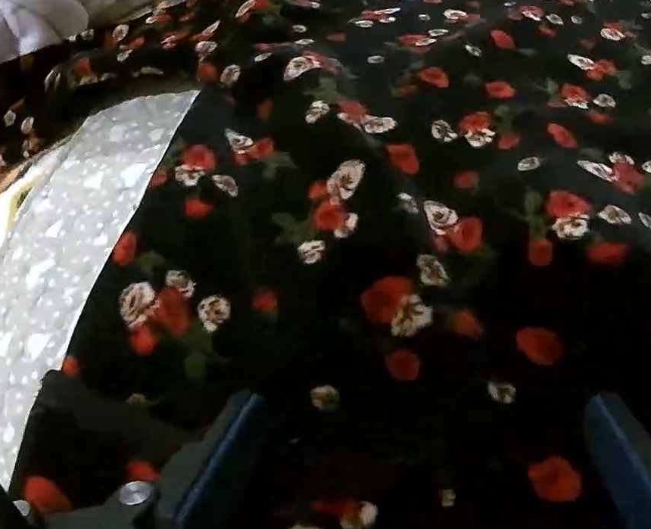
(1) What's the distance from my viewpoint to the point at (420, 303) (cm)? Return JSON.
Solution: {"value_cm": 13.3}
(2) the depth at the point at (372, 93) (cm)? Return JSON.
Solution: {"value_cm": 20.4}
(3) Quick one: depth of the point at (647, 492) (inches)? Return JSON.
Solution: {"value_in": 2.4}
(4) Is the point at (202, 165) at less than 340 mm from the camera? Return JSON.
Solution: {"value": true}
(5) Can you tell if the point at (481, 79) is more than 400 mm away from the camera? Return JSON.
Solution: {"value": false}
